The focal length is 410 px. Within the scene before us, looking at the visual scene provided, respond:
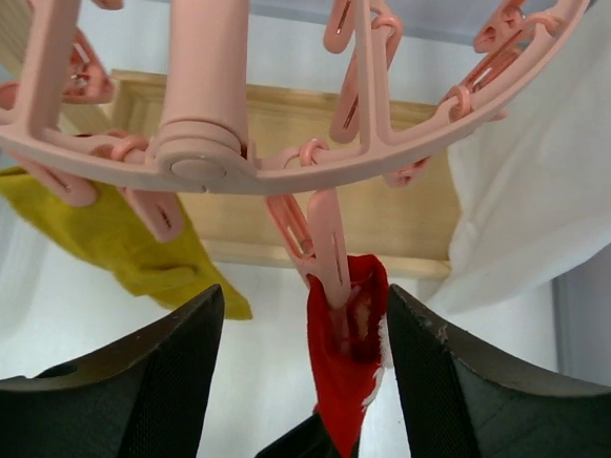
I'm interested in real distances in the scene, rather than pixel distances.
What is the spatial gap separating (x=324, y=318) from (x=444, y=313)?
1.229 feet

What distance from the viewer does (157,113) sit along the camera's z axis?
1.914ft

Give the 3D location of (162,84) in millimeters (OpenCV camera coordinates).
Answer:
(-190, -192, 551)

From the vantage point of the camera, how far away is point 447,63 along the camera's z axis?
0.651 meters

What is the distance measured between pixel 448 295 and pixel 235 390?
278 millimetres

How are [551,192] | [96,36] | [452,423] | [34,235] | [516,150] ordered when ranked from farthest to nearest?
1. [96,36]
2. [34,235]
3. [516,150]
4. [551,192]
5. [452,423]

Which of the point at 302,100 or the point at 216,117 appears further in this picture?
the point at 302,100

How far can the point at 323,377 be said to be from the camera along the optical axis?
7.48 inches

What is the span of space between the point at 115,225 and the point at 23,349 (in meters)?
0.389

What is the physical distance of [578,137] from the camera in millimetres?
321

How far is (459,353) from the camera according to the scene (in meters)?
0.085

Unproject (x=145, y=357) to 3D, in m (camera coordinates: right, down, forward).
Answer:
(-0.032, 0.026, 0.082)

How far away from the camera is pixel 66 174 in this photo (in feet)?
0.568

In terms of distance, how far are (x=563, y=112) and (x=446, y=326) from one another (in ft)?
1.113

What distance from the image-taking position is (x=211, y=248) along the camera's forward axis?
0.491 metres

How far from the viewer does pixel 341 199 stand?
569 millimetres

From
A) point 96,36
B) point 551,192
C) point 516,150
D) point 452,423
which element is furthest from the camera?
point 96,36

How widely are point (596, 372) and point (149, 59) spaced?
2.464 feet

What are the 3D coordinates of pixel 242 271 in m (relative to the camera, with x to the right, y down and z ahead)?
(-0.081, 0.055, 0.535)

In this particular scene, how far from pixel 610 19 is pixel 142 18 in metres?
0.607

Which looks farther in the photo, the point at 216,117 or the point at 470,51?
the point at 470,51

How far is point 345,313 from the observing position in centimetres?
18.0
